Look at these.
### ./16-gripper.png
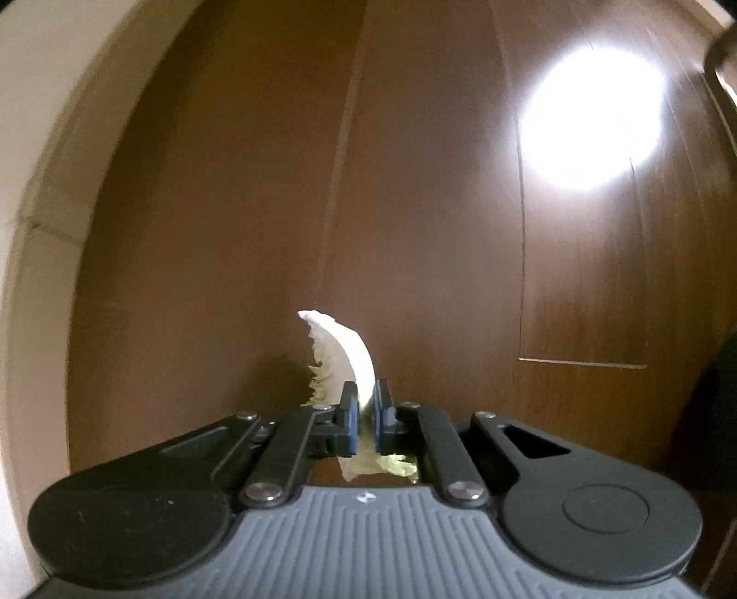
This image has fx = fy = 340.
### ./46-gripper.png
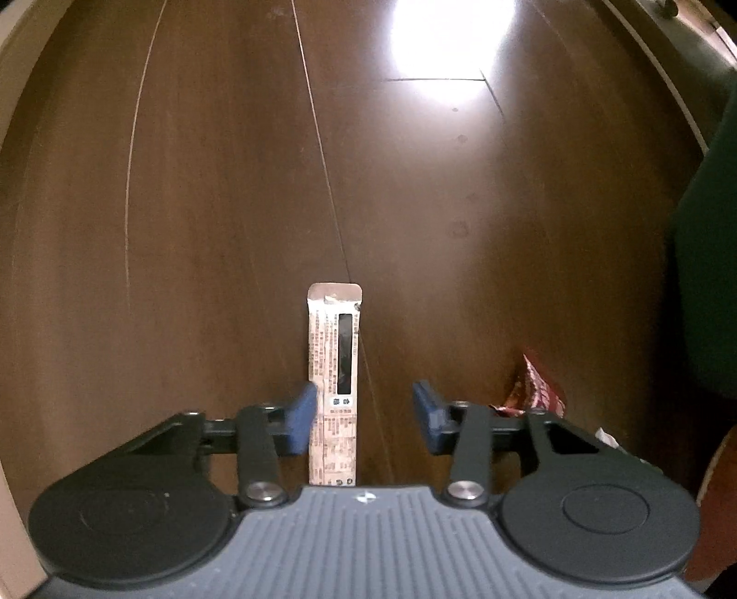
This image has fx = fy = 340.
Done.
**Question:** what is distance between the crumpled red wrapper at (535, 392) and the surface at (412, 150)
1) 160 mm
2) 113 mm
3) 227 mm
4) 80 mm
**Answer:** 1) 160 mm

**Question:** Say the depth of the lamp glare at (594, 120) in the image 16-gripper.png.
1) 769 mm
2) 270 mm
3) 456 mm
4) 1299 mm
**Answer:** 2) 270 mm

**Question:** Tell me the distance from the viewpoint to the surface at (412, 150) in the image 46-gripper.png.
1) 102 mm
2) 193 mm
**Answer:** 2) 193 mm

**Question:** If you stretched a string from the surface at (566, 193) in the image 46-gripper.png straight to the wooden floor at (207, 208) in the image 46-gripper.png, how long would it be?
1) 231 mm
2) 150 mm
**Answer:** 1) 231 mm

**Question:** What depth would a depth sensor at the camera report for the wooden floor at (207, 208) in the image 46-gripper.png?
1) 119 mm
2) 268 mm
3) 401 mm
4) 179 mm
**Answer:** 4) 179 mm

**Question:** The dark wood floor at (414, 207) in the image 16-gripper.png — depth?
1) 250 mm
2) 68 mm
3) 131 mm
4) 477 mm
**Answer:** 1) 250 mm

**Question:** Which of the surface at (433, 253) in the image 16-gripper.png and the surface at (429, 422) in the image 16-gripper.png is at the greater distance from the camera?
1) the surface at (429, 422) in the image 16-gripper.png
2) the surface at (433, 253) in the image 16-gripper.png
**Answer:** 2) the surface at (433, 253) in the image 16-gripper.png

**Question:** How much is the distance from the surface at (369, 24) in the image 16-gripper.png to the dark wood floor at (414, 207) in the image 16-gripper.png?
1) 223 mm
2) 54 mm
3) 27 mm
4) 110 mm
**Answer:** 1) 223 mm

